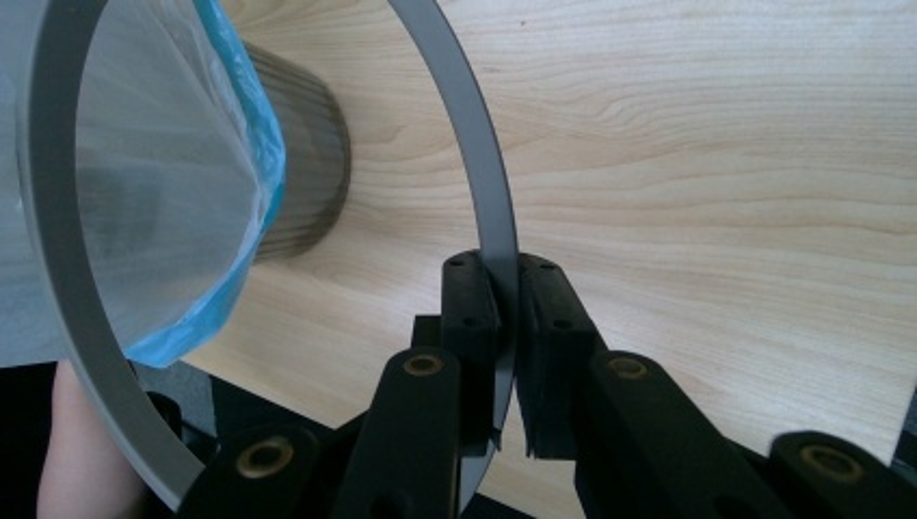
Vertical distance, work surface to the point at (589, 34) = 0cm
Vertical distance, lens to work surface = 31cm
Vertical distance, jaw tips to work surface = 20cm
